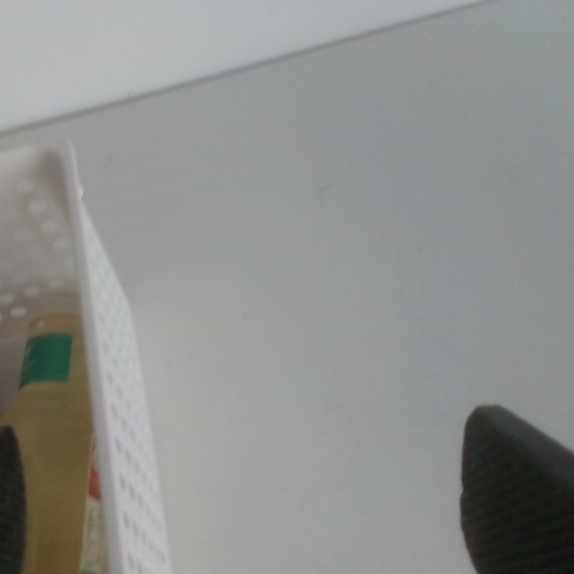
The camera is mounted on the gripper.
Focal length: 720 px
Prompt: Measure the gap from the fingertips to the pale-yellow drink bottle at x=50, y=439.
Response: 23.7 centimeters

